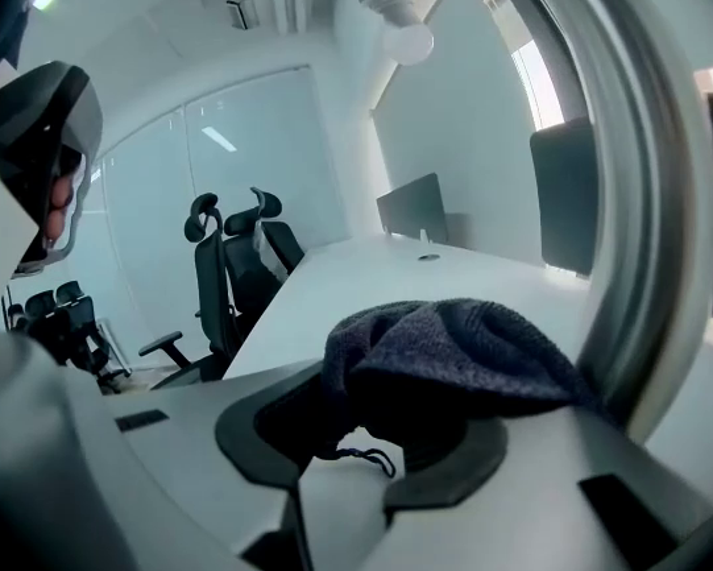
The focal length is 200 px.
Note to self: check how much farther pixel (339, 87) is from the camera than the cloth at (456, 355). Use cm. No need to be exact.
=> Depth difference is 117 centimetres.
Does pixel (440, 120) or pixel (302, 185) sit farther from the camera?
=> Pixel (302, 185), I'd say.
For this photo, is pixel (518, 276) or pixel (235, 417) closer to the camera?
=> Pixel (235, 417) sits closer.
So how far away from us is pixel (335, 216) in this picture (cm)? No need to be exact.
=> Close to 160 centimetres.
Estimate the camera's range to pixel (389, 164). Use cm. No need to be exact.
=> Roughly 133 centimetres.
